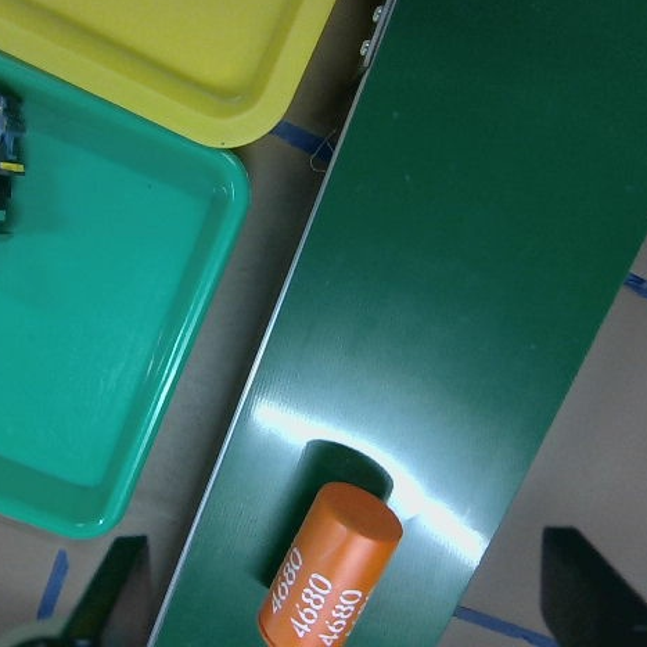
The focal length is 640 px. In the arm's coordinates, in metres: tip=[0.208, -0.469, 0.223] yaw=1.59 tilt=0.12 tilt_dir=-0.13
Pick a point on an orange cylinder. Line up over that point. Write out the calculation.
Orange cylinder: pixel (344, 543)
Where the gripper would land: (324, 367)
Error right in the image ≈ 0.008 m
Error up in the image ≈ -0.076 m
Image right, in the arm's axes = (cos(yaw), sin(yaw)) = (cos(1.59), sin(1.59)) = (-0.019, 1.000)
Image up, in the arm's axes = (-sin(yaw), cos(yaw)) = (-1.000, -0.019)
Move = error right * image right + error up * image up = 0.008 * (-0.019, 1.000) + (-0.076) * (-1.000, -0.019) = (0.076, 0.009) m
Target = tip + move = (0.208, -0.469) + (0.076, 0.009) = (0.284, -0.460) m
Distance to move = sqrt(0.076^2 + 0.009^2) = 0.077 m
Lined up already (within 0.02 m)? 0.077 >= 0.02, so no
